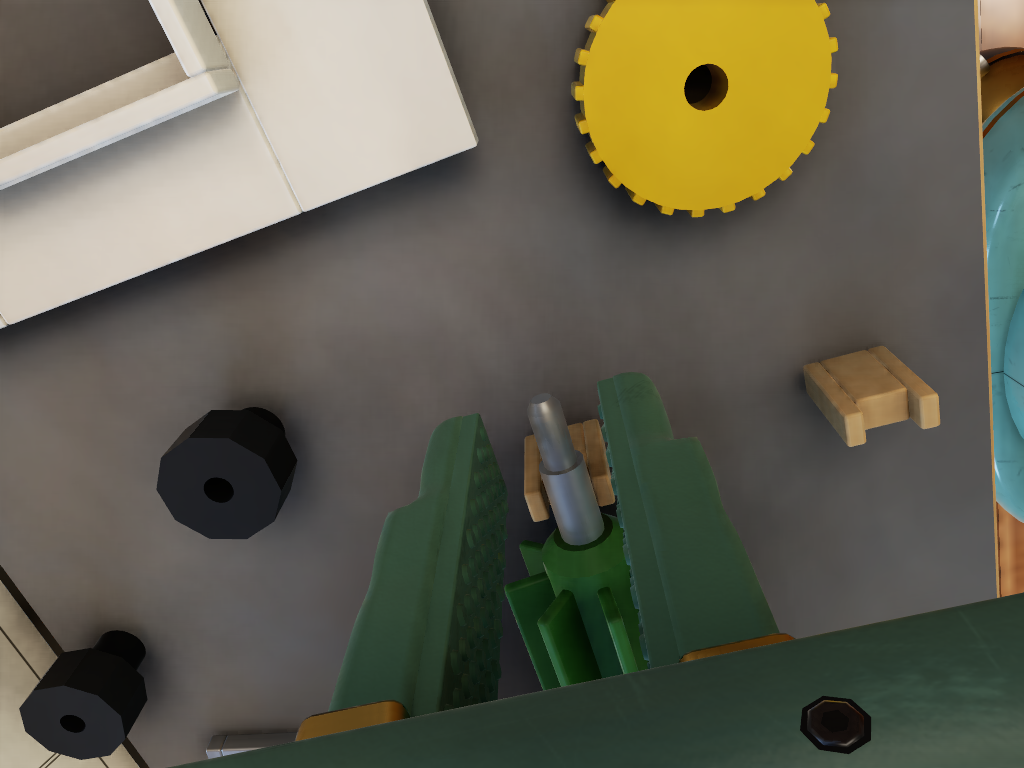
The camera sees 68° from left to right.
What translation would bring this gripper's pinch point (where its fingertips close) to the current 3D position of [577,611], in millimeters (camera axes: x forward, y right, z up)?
(16, 7, -40)

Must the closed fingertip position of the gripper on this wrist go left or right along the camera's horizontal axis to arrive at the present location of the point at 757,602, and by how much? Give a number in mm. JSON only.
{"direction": "right", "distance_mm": 19}

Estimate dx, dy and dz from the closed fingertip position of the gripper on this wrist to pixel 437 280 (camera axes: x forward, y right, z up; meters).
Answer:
(0.022, -0.025, 0.035)

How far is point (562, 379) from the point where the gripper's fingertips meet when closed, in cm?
3.5

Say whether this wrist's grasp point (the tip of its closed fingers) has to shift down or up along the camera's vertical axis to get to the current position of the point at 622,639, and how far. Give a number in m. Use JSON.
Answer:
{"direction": "down", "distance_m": 0.042}

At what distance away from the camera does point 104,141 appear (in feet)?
0.445

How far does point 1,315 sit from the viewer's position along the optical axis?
0.163 meters

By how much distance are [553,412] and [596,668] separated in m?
0.065

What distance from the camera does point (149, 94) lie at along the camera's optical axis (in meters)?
0.143

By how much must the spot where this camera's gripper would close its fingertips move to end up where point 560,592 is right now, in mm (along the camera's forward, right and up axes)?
(15, 3, -35)

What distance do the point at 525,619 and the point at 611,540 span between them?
0.098 feet

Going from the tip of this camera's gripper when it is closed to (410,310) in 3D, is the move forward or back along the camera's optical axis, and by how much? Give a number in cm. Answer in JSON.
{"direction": "forward", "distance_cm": 2.5}

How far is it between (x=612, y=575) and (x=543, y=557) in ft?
0.056

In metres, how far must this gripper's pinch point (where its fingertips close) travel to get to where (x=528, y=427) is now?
0.039

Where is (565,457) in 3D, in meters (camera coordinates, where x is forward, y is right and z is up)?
(0.159, 0.011, -0.016)

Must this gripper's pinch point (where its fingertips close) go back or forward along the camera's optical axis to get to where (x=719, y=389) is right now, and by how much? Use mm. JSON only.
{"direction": "forward", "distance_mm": 33}

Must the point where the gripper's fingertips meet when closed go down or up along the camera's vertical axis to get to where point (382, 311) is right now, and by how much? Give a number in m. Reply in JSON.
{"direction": "up", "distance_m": 0.028}

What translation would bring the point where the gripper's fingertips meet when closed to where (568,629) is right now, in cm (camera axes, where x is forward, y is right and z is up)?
(1.4, 0.5, -4.3)

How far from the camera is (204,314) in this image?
179 mm

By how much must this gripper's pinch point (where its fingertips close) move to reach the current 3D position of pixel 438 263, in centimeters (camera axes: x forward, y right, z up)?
(2.0, -2.5, 3.9)
